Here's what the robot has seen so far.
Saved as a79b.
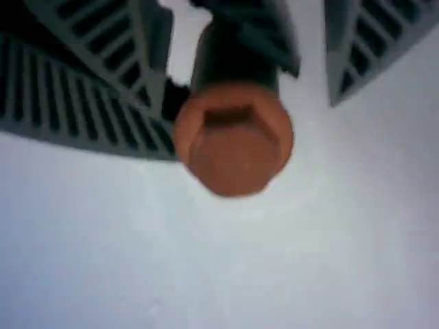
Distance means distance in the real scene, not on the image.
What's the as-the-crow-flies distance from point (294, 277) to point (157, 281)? Approximately 10.1 cm
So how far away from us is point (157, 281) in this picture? Approximately 21.2 cm
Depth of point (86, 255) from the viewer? Approximately 20.4 cm
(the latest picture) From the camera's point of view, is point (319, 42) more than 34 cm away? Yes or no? No
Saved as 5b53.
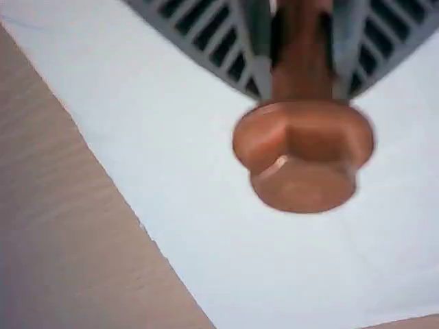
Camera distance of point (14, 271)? Approximately 20.6 cm
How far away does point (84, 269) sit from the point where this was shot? Approximately 22.0 cm
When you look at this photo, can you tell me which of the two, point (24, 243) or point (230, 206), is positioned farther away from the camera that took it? Point (230, 206)
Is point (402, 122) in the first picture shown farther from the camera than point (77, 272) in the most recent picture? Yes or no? Yes
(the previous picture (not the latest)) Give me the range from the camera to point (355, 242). Approximately 24.9 cm
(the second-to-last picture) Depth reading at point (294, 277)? Approximately 23.4 cm
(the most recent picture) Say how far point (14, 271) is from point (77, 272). Approximately 3.8 cm
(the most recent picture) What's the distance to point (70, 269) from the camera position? Approximately 21.7 cm
